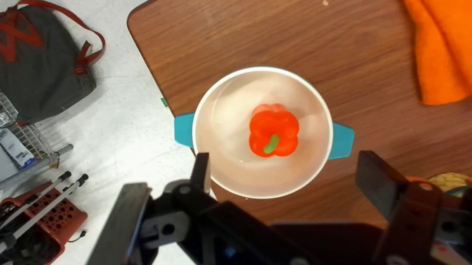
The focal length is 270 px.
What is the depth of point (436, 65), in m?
0.248
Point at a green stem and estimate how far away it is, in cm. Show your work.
Location: (269, 147)
Opposite edges: (266, 153), (277, 135)
Apparent size = √((277 - 266)² + (153 - 135)²) = 21 px
Actual size ≈ 2.2 cm
Depth = focal length · actual size / apparent size = 270 · 2.2 / 21 = 28.3 cm
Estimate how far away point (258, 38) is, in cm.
26.7
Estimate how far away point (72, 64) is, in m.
0.910
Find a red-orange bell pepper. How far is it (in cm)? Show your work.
Location: (274, 127)
Opposite edges: (274, 104), (274, 155)
Apparent size = 155 - 104 = 51 px
Actual size ≈ 5.4 cm
Depth = focal length · actual size / apparent size = 270 · 5.4 / 51 = 28.6 cm
